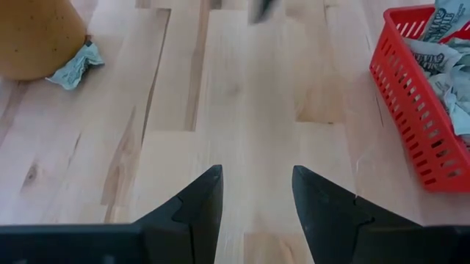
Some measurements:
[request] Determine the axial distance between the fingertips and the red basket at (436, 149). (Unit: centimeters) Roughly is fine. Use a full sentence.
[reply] The axial distance from the jaws to the red basket at (436, 149) is 5 cm.
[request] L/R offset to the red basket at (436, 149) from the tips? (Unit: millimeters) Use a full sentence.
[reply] Measured sideways from the fingers, the position of the red basket at (436, 149) is 128 mm right.
